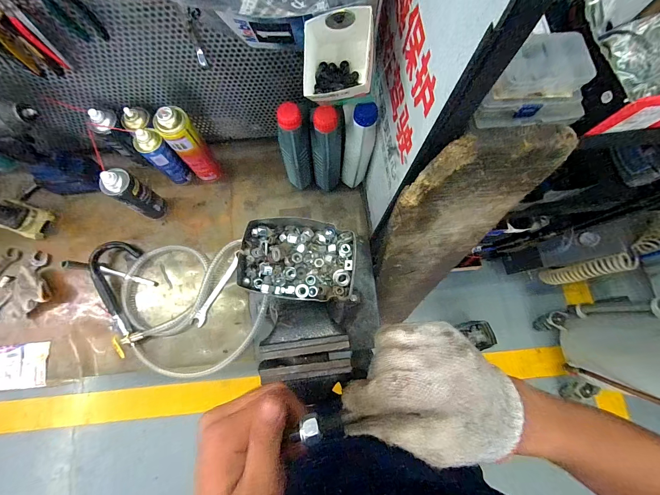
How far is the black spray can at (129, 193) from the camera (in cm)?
67.8
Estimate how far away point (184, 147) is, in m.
0.656
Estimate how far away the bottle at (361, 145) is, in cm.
65.7
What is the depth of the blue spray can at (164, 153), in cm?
70.5
